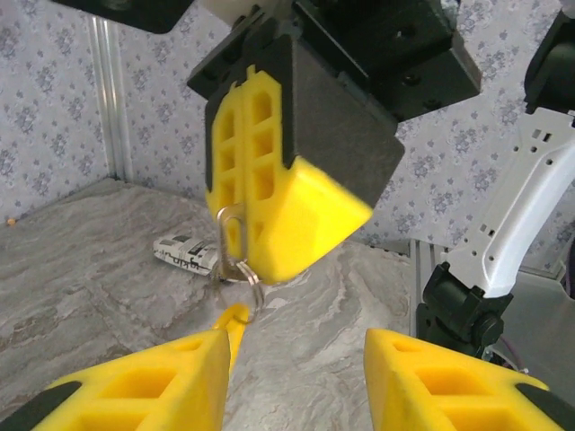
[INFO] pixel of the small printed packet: (184, 253)
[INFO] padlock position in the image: no padlock in this image
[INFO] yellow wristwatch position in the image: not in view
